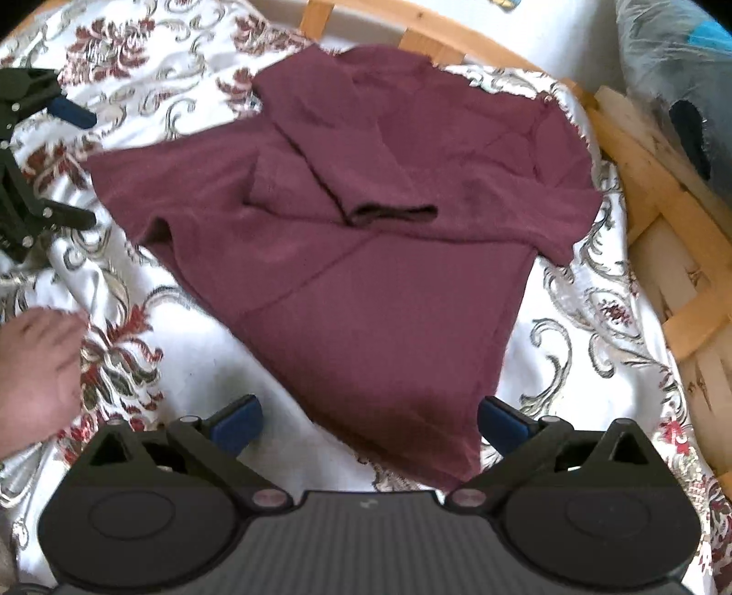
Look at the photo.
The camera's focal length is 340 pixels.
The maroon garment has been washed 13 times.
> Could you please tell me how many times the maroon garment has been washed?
The maroon garment has been washed 13 times.
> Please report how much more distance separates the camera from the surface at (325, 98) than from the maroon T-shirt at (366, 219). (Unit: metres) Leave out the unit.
0.086
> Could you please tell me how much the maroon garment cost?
Can't tell from the photo.
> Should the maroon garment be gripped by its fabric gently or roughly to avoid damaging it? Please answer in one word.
Gently
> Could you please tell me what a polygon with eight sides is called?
An octagon.
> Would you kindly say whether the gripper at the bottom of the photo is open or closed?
The gripper is open.
